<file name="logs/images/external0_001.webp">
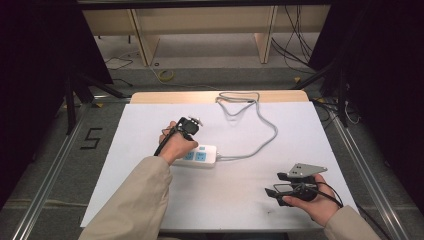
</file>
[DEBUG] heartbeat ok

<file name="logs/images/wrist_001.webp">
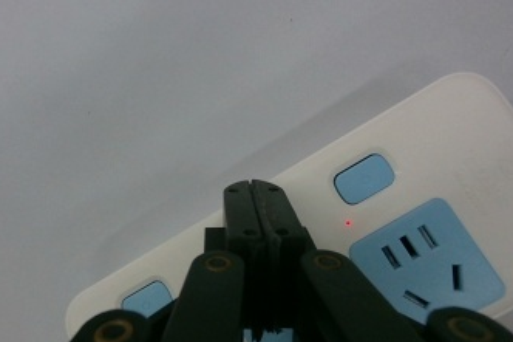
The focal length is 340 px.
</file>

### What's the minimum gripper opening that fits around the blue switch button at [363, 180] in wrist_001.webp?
12 mm

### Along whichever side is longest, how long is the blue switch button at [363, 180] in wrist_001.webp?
19 mm

